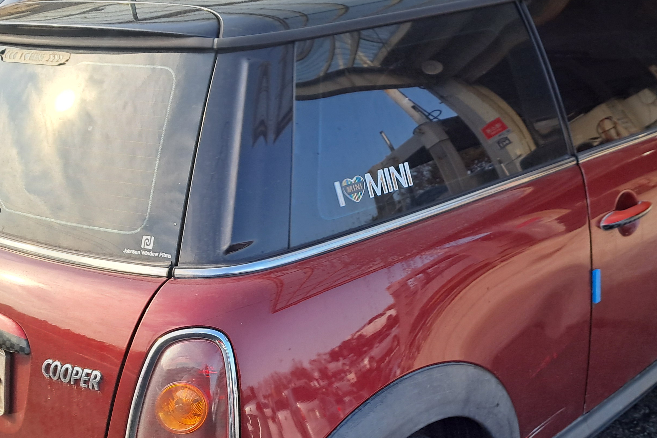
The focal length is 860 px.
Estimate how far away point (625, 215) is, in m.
1.981
